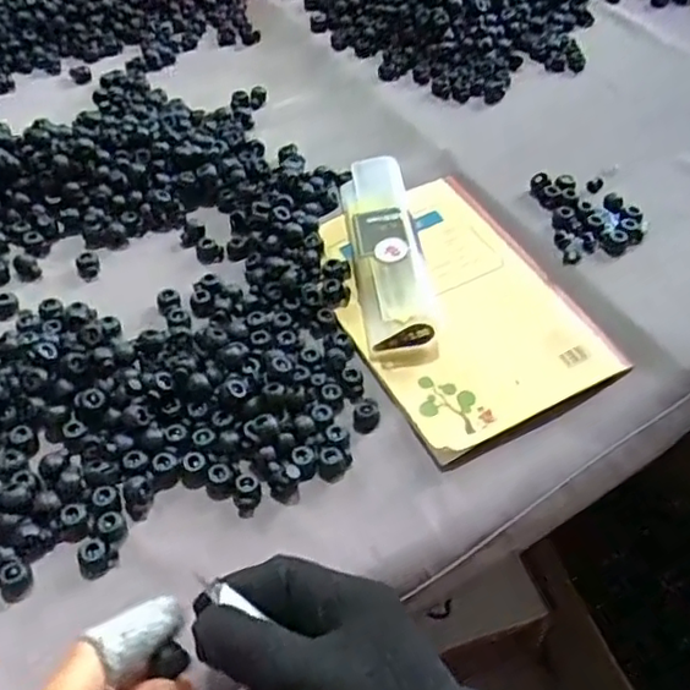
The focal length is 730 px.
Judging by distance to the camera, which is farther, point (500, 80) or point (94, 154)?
point (500, 80)

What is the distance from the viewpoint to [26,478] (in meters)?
0.394

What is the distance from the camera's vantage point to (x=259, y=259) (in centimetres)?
51.1

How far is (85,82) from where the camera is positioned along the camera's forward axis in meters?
0.686

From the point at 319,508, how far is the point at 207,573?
0.067m

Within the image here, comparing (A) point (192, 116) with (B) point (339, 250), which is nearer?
(B) point (339, 250)

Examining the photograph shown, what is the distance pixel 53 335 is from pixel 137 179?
158 millimetres

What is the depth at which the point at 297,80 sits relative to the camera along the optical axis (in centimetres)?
68.1

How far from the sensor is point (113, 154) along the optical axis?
1.852 feet

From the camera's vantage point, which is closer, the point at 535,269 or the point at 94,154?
the point at 535,269

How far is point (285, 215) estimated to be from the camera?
20.89 inches

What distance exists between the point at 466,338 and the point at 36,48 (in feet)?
1.697

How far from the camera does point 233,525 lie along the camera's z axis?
392 mm

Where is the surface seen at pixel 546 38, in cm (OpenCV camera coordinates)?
(19.4, -29.6, 70.8)

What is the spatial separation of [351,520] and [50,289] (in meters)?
0.273

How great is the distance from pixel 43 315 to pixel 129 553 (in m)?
0.181

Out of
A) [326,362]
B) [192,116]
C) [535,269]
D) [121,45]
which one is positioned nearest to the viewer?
[326,362]

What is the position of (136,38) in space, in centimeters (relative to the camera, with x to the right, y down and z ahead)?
(-20.6, -30.3, 72.4)

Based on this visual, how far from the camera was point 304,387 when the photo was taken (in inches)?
17.35

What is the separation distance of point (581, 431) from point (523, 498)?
0.063 meters

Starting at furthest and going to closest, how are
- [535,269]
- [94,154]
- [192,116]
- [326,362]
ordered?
[192,116], [94,154], [535,269], [326,362]

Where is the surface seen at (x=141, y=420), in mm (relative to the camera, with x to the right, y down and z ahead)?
(-116, 43, 417)

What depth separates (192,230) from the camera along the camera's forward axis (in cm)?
54.1
